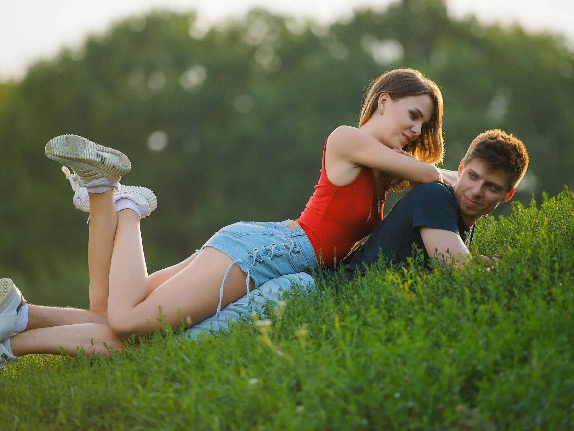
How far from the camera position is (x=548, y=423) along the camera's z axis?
5024mm

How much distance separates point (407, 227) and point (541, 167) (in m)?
47.3

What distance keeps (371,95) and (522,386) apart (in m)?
5.55

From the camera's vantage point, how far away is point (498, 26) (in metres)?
61.4

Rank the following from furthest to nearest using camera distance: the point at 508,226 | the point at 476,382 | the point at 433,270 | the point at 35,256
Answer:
the point at 35,256 > the point at 508,226 > the point at 433,270 > the point at 476,382

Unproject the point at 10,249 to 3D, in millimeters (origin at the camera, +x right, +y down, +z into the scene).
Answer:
(-13822, 1700, 59052)

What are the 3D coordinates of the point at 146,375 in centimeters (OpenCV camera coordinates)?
(-86, 98, 724)

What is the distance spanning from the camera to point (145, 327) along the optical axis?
8.67m

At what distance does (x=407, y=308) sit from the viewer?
7278mm

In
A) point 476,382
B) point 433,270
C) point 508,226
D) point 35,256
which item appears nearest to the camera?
point 476,382

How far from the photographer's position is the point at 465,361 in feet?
18.6

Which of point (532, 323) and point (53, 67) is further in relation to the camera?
point (53, 67)

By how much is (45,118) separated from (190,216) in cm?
910

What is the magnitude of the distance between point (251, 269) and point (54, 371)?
5.68 ft

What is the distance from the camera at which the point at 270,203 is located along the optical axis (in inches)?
2213

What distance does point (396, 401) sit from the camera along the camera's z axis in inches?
210

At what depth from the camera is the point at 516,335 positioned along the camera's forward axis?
19.4ft

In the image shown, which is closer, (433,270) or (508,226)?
(433,270)

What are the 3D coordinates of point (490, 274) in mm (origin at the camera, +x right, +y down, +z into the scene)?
(1327, 383, 7682)

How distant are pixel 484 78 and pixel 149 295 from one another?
4937 centimetres

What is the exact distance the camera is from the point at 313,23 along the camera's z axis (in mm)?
65801

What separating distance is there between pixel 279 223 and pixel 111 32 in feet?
177

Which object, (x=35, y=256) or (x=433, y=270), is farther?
(x=35, y=256)
